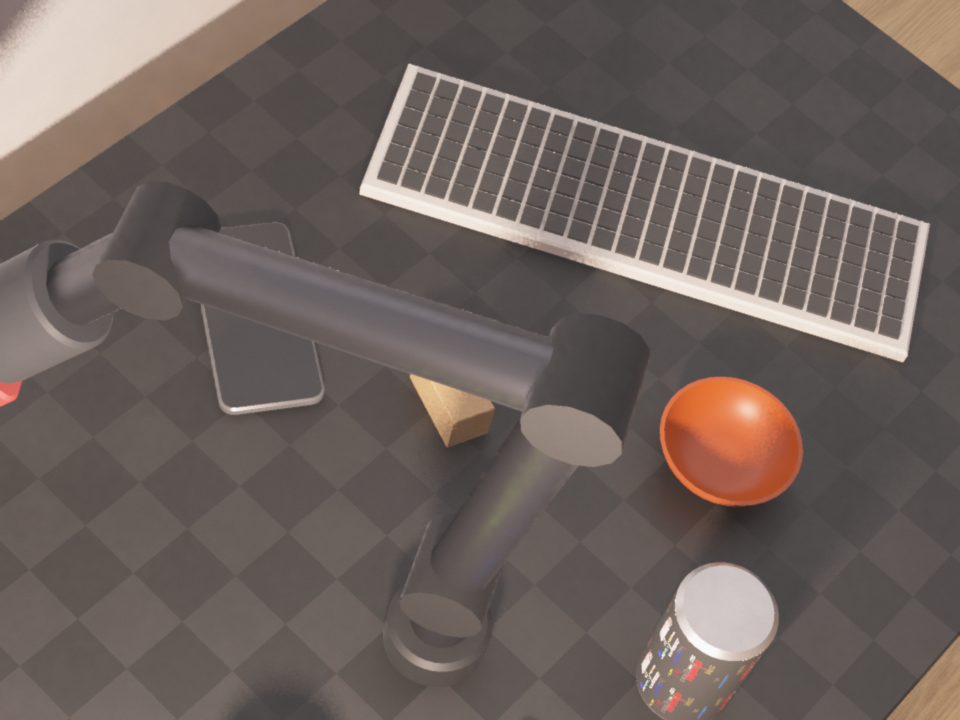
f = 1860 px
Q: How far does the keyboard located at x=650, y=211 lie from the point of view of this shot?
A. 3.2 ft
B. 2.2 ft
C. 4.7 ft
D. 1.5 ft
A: C. 4.7 ft
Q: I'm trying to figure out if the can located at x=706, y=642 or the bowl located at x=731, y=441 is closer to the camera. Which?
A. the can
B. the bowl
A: A. the can
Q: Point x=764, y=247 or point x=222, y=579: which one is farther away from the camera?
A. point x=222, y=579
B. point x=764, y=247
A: B. point x=764, y=247
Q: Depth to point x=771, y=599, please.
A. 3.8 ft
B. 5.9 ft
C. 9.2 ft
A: A. 3.8 ft
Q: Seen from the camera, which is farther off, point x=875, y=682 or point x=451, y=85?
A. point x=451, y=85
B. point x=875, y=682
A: A. point x=451, y=85
